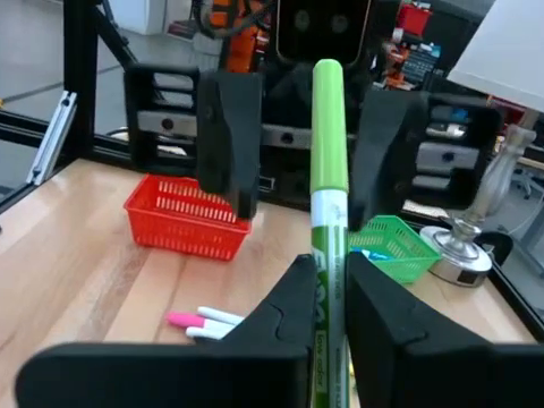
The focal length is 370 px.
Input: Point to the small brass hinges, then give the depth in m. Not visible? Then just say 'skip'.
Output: skip
